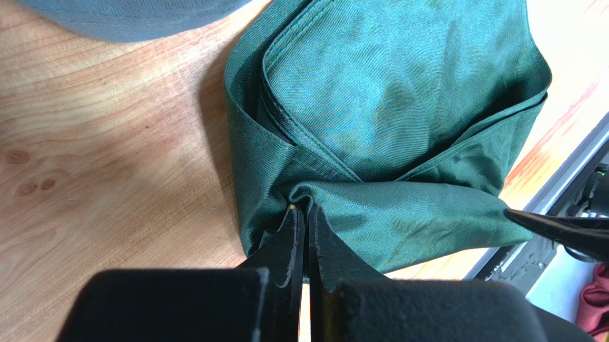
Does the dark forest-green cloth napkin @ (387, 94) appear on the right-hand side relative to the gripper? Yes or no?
Yes.
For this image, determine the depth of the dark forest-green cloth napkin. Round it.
7 inches.
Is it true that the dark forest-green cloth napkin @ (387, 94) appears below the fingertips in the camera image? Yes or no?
No.
